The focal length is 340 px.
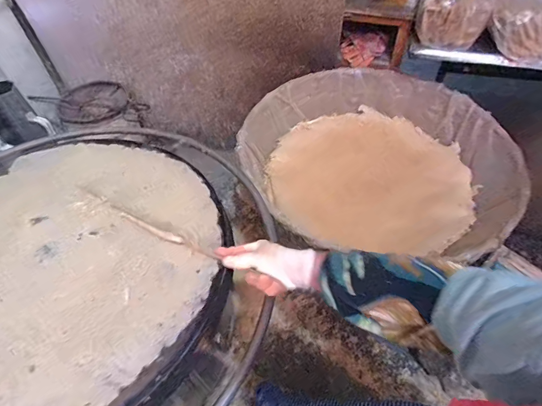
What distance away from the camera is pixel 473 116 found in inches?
40.82

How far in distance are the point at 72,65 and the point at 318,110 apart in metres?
1.018

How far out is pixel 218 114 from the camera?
4.838 feet

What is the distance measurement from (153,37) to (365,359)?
135.0 cm

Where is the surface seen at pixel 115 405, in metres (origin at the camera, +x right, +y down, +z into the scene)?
(-0.213, 0.278, 0.464)

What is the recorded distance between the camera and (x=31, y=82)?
4.362 feet

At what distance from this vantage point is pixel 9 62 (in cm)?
125.6

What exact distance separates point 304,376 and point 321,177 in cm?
61.0

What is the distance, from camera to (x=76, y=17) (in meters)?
1.248

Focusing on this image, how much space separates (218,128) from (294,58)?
46.8 cm

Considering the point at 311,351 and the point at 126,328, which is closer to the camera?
the point at 126,328

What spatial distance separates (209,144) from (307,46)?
0.628 meters

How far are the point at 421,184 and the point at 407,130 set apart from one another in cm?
27.1

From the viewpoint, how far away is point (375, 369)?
0.997 meters

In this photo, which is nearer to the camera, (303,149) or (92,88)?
(303,149)

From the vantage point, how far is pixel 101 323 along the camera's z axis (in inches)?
21.11

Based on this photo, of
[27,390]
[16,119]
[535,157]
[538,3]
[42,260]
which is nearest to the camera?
[27,390]

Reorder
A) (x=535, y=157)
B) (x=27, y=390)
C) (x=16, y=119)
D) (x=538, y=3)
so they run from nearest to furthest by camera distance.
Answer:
(x=27, y=390) → (x=538, y=3) → (x=16, y=119) → (x=535, y=157)

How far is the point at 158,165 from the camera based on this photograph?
0.773 m

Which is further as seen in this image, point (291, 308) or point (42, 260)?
point (291, 308)

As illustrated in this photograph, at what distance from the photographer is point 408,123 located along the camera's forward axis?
3.944ft

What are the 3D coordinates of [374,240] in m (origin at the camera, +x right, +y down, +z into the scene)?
(0.321, 0.116, 1.037)

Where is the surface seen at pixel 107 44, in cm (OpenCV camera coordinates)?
(-63.6, -61.7, 131.3)
